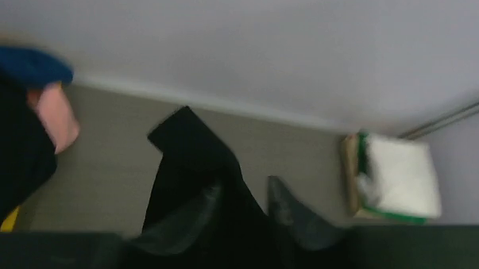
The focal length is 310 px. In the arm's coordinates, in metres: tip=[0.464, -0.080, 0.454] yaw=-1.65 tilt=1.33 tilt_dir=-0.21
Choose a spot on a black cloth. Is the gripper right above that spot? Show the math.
Black cloth: at (27, 148)
Where the gripper would land: (120, 248)
Gap right in the picture ≈ -0.153 m
Gap up in the picture ≈ 0.120 m
Picture right, in the arm's axes = (cos(yaw), sin(yaw)) = (cos(-1.65), sin(-1.65)) = (-0.079, -0.997)
Picture up, in the arm's axes = (-sin(yaw), cos(yaw)) = (0.997, -0.079)
Move = gap right × picture right + gap up × picture up = -0.153 × (-0.079, -0.997) + 0.120 × (0.997, -0.079) = (0.132, 0.143) m
Target = tip + move = (0.464, -0.080) + (0.132, 0.143) = (0.596, 0.063) m
Distance to move = √(0.132² + 0.143²) = 0.195 m
Lined up (within 0.02 m)? 0.195 ≥ 0.02, so no
